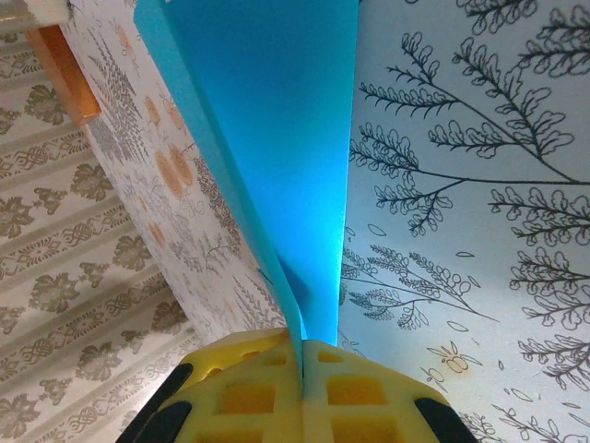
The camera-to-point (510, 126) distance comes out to 7 centimeters.
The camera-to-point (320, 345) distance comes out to 9 centimeters.
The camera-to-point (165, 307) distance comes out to 67 centimeters.
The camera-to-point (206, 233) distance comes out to 27 centimeters.
